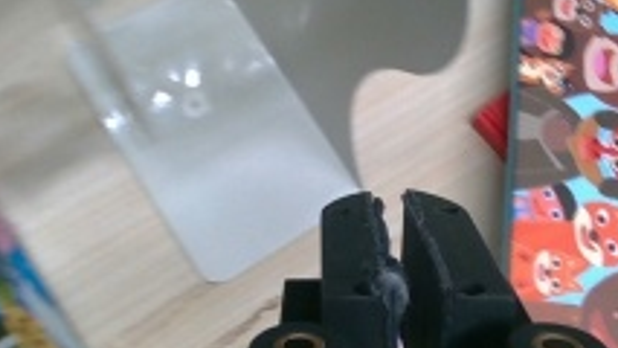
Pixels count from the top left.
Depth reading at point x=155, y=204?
28.9 centimetres
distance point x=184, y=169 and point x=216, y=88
4.4 centimetres
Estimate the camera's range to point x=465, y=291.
8.0 centimetres
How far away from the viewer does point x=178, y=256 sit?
28.3 centimetres
